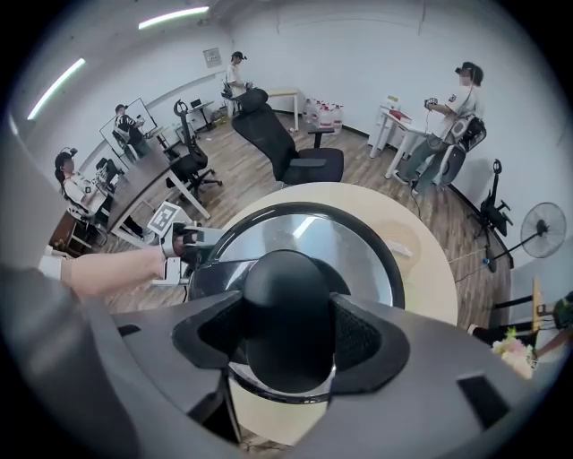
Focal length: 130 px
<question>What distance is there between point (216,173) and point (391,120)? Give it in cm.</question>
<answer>approximately 293.7 cm</answer>
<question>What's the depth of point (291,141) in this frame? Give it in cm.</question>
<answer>approximately 114.3 cm</answer>
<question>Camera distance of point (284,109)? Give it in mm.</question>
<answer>approximately 2885 mm</answer>
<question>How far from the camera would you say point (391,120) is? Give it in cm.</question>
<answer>approximately 146.9 cm</answer>
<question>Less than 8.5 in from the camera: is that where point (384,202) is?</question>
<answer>no</answer>
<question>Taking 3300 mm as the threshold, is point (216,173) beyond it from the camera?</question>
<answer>no</answer>
